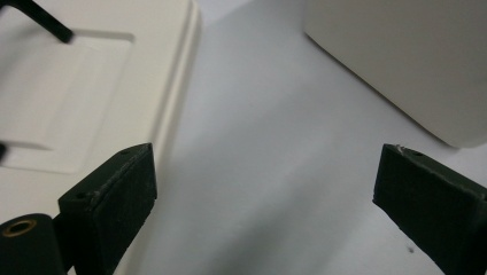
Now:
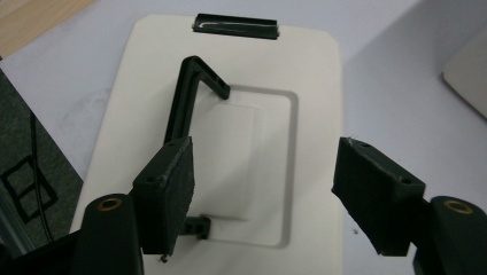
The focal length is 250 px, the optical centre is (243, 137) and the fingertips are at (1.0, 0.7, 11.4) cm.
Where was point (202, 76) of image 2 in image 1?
[16, 3]
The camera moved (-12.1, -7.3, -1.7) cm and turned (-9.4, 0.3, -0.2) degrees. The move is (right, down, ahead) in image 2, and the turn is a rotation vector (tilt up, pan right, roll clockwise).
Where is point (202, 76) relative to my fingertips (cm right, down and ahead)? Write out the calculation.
In image 1: (16, 3)
Lens distortion: small
With the camera's turn undone = (16, 3) rotated by (9.4, -0.3, 0.2) degrees = (-12, -57)
Parallax in x = -12 − 202 = -214 px
Pixels from centre = -12 − 243 = -255 px
Depth = (focal length × move right − pixels from centre × move ahead) / parallax = (250 × (-12.1) − (-255) × (-1.7)) / (-214) = (-3025 − 433.5) / (-214) = -3458.5 / (-214) = 16.2 cm
Right of the camera = (x − centre x) × depth / focal length = (202 − 243) × 16.2 / 250 = -2.7 cm
Down from the camera = (y − centre y) × depth / focal length = (76 − 137) × 16.2 / 250 = -4.0 cm
From the fingertips = (right, down, depth) − fingertips = (-2.7, -4.0, 16.2) − (1.0, 0.7, 11.4) = (-3.7, -4.7, 4.8) cm
Between the fingers? no
